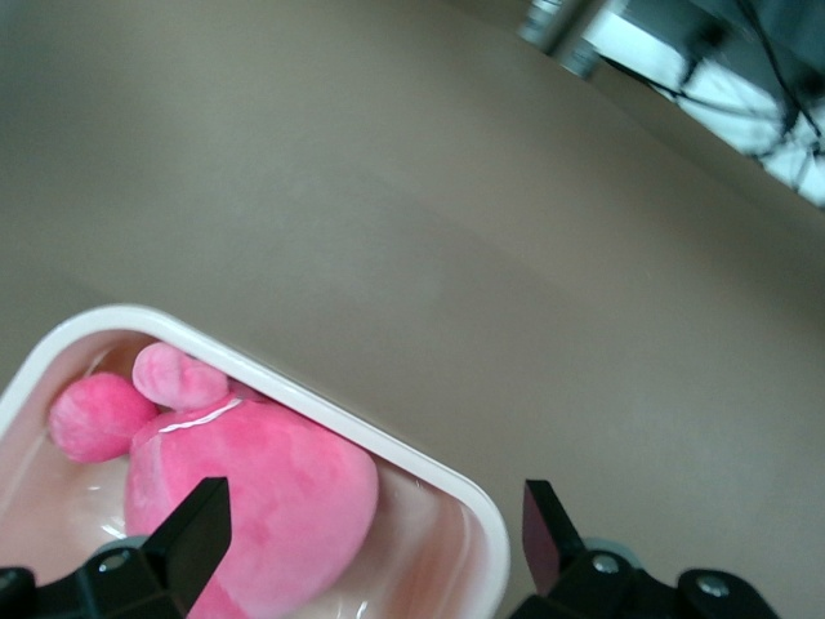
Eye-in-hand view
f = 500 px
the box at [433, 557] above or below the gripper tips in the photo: Below
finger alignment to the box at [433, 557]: Right by 2.8cm; down by 16.9cm
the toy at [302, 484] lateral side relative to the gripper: Left
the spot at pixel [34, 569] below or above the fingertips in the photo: Below
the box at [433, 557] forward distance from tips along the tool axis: 22.5cm
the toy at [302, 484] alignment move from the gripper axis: Left by 6.4cm; down by 7.6cm
